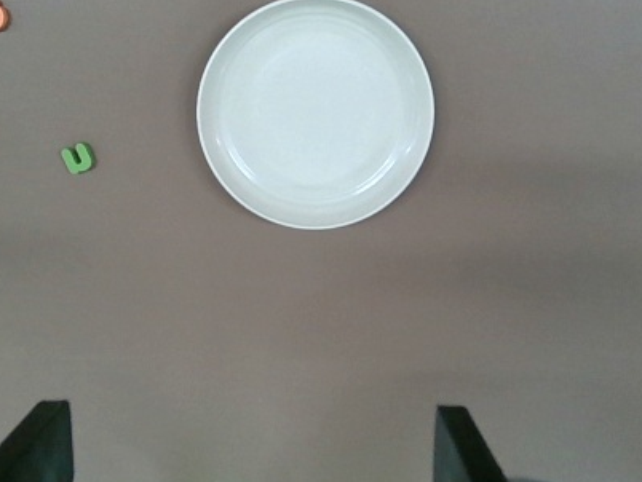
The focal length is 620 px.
Question: Where along the depth axis is the surface at (x=510, y=296), counting from the camera?
Answer: About 59.9 centimetres.

Question: Okay, the surface at (x=540, y=264) versus the surface at (x=578, y=5): which one's closer to the camera?
Answer: The surface at (x=578, y=5) is nearer.

Question: What's the z-distance of the surface at (x=588, y=80) from the camera?
Answer: Roughly 52.7 centimetres.

